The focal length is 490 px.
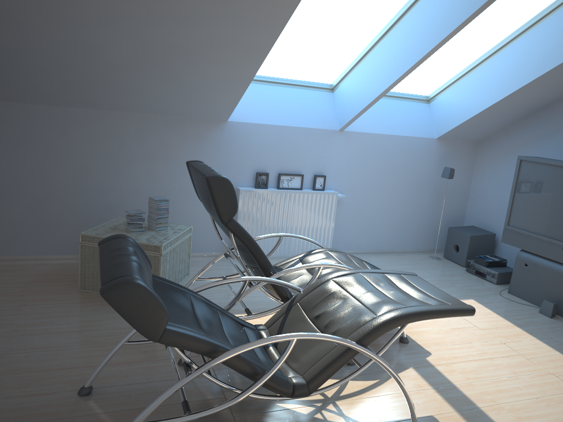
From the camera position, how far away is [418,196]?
6264 millimetres

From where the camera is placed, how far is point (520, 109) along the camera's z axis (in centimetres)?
549

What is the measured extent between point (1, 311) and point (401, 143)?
4555mm

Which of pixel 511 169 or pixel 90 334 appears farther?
pixel 511 169

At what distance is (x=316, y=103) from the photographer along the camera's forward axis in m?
5.66

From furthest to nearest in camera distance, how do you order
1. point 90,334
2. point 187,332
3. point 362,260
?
point 362,260, point 90,334, point 187,332

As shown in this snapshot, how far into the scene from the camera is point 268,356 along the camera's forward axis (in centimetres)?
274

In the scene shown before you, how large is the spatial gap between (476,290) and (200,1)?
12.9ft

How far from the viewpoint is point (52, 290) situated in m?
4.13

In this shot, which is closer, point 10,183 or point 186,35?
point 186,35

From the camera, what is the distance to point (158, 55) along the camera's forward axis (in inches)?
153

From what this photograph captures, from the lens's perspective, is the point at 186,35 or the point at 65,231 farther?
the point at 65,231

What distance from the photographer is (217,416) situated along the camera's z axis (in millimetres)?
2692

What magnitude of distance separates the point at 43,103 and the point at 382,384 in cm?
379

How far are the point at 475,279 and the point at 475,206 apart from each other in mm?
1270

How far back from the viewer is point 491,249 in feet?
19.9

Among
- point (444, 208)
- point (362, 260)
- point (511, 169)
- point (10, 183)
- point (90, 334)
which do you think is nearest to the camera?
point (90, 334)

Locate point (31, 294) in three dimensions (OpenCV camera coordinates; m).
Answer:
(-2.05, 0.69, 4.00)

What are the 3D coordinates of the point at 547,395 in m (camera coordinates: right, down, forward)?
(1.77, 1.23, 3.25)

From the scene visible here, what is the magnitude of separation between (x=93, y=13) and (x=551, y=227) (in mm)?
4484

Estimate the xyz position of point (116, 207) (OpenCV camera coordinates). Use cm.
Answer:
(-168, -3, 496)

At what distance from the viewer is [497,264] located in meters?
5.61

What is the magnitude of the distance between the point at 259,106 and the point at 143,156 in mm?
1365
